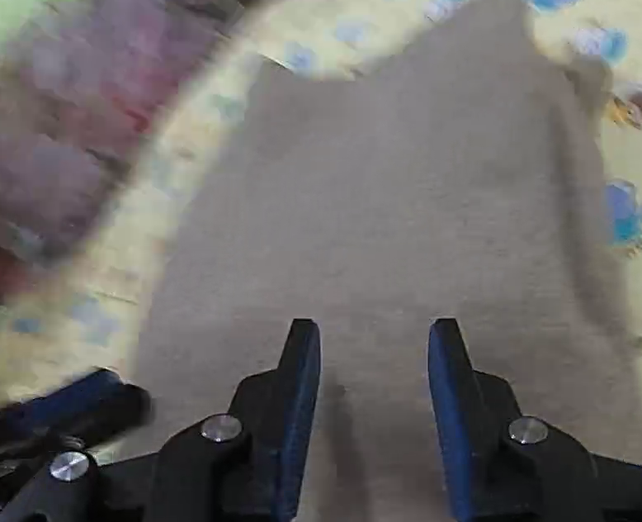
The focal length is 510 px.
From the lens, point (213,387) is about 182 millimeters away.
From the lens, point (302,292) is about 181 millimeters away.
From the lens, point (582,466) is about 69 millimeters away.
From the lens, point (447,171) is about 173 millimeters away.
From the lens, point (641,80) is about 200 millimeters away.
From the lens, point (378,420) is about 143 millimeters away.
